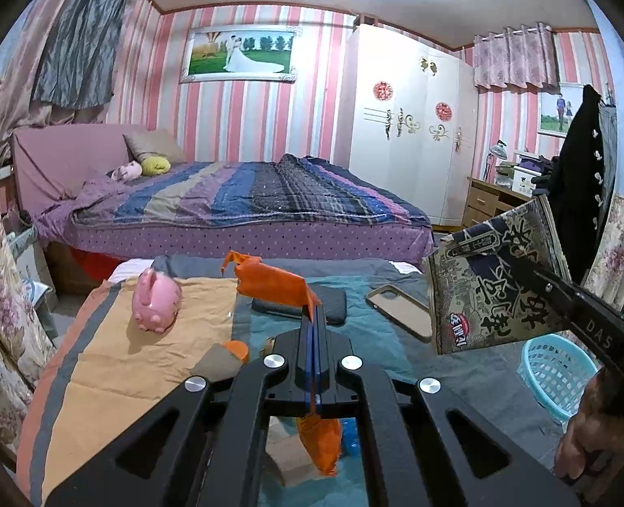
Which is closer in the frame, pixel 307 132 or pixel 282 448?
pixel 282 448

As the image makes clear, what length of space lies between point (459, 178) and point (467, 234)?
9.460 ft

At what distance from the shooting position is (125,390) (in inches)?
8.12

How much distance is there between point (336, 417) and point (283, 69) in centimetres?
302.3

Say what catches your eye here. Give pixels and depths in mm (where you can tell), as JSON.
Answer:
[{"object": "orange snack wrapper", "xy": [270, 283], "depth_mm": 124}, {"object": "dark flat pouch", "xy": [328, 305]}, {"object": "pink piggy bank", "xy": [155, 303], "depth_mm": 296}, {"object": "basket", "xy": [555, 370]}]

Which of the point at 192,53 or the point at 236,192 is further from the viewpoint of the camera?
the point at 192,53

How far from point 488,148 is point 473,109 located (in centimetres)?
51.4

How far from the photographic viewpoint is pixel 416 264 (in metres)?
1.090

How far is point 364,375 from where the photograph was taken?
0.070 metres

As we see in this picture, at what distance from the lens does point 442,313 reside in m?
0.176

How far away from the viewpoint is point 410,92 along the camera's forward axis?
2.000 metres

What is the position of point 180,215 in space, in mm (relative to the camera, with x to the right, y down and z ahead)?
(-518, -148, 883)

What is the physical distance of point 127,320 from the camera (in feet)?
1.023

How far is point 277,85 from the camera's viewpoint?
7.577 ft

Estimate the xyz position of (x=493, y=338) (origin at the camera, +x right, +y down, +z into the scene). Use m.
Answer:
(0.133, 0.063, 0.140)

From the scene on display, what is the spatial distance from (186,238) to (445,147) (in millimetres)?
2627

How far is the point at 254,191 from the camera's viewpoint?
109.2cm

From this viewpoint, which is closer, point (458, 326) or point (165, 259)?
point (458, 326)
